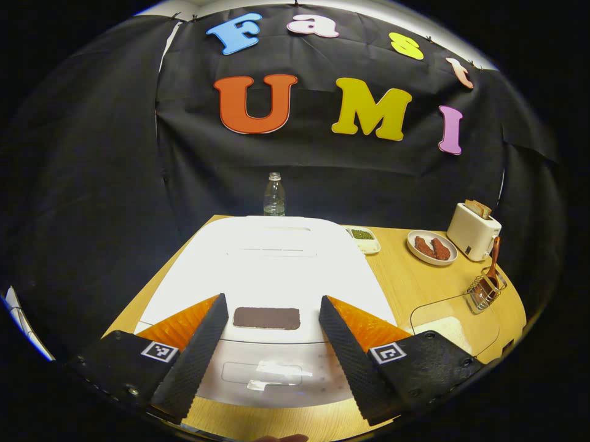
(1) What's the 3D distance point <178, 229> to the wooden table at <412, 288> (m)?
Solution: Just about 0.951 m.
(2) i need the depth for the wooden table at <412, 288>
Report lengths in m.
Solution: The camera is 0.375 m from the wooden table at <412, 288>.
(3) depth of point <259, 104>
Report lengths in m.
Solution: I'd say 0.579 m.
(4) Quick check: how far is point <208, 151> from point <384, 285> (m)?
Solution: roughly 0.753 m
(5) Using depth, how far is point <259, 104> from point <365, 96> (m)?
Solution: approx 0.396 m
